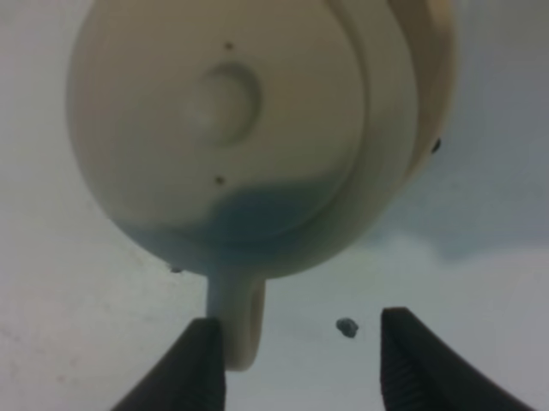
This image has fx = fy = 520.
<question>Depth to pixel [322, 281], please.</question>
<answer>18.3 cm</answer>
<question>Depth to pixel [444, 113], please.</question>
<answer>16.1 cm</answer>
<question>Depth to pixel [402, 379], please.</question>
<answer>9.9 cm</answer>
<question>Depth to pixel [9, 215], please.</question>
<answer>18.7 cm</answer>
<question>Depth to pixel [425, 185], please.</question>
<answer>17.3 cm</answer>
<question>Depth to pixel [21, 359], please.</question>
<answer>19.9 cm</answer>
